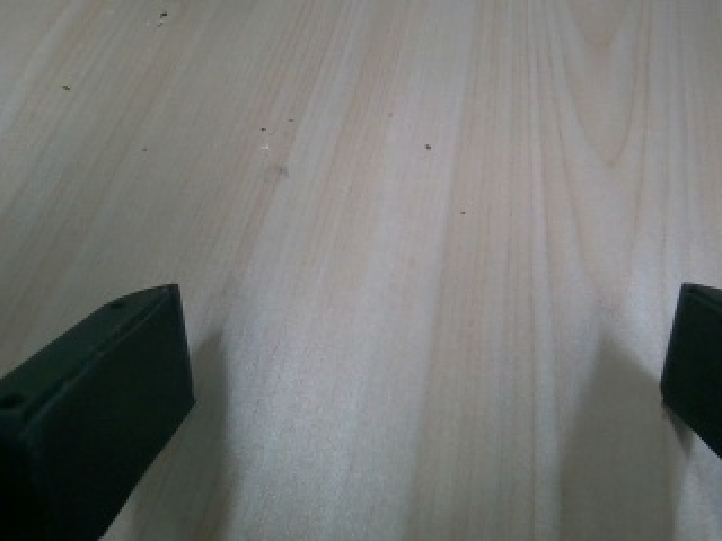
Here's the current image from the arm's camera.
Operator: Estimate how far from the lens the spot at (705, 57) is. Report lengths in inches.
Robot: 5.3 in
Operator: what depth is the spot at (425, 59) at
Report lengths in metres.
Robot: 0.137 m
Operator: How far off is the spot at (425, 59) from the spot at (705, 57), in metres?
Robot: 0.080 m
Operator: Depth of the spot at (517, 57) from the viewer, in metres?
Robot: 0.136 m
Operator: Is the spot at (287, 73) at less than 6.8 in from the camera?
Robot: yep
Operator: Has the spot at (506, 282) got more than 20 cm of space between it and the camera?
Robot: nope
